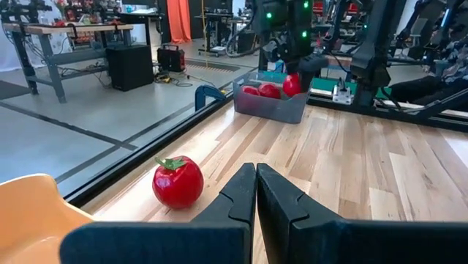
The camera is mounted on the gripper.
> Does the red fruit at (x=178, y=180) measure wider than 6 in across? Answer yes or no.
No
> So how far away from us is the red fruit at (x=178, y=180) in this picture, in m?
Around 0.292 m
